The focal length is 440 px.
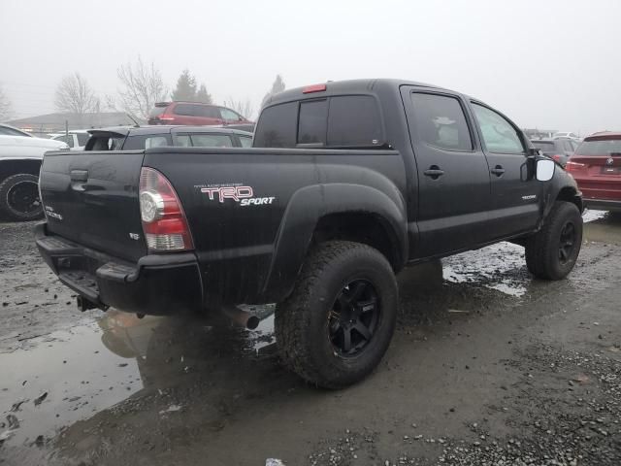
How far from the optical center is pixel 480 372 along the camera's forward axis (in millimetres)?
2863

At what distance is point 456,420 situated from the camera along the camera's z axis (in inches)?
93.0

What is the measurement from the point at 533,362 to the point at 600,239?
4.88 metres

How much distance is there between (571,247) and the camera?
486 cm

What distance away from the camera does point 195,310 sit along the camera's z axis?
88.6 inches

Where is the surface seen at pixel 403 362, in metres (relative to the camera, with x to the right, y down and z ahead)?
(0.63, 0.87, 3.00)

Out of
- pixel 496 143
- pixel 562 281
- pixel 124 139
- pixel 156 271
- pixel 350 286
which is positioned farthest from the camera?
pixel 124 139

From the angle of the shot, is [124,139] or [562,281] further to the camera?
[124,139]

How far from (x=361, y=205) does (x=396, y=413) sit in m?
1.18

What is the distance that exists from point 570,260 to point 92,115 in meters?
66.3

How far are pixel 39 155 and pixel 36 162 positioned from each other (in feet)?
0.47

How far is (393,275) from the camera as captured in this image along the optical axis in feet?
9.39

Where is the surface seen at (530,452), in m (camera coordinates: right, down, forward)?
(1.05, 1.05, 2.12)

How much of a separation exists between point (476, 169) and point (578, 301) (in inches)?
67.5

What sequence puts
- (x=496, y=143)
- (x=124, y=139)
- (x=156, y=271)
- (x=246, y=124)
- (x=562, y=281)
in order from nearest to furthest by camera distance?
(x=156, y=271), (x=496, y=143), (x=562, y=281), (x=124, y=139), (x=246, y=124)

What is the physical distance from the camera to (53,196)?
2828 millimetres

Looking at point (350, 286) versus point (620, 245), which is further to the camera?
point (620, 245)

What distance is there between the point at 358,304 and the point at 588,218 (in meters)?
8.11

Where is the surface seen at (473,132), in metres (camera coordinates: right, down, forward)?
(1.36, -0.83, 3.69)

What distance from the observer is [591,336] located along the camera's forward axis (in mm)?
3371

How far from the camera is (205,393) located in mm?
2631

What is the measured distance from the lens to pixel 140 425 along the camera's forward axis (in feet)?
7.66

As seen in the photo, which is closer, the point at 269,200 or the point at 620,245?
the point at 269,200
